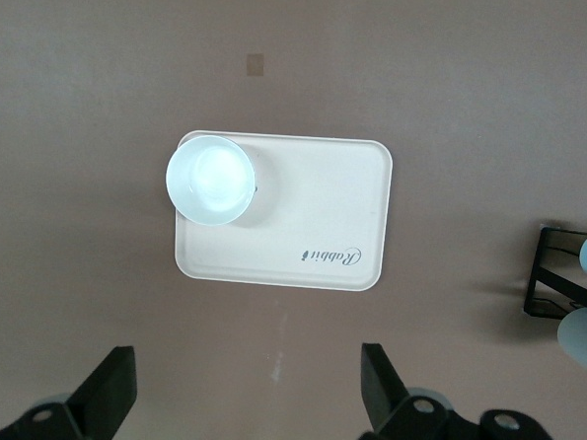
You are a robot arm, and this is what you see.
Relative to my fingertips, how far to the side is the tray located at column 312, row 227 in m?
0.065 right
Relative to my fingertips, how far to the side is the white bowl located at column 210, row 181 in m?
0.081 left
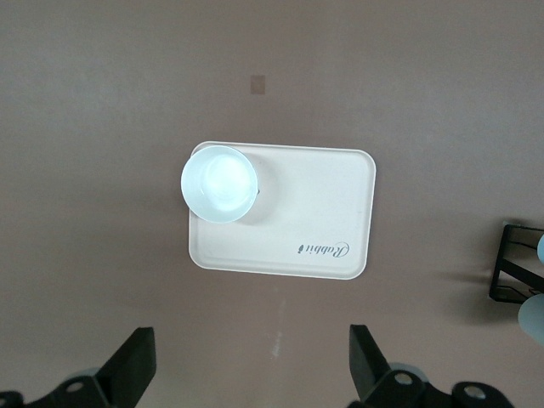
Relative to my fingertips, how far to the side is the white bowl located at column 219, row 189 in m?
0.081 left
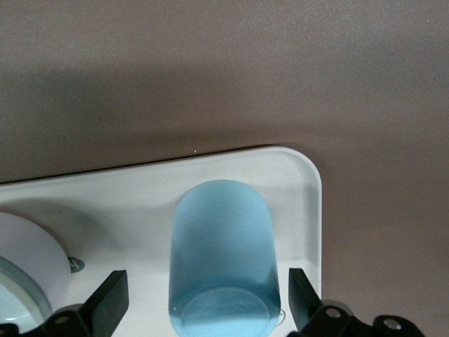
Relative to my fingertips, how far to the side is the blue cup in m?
0.009 right
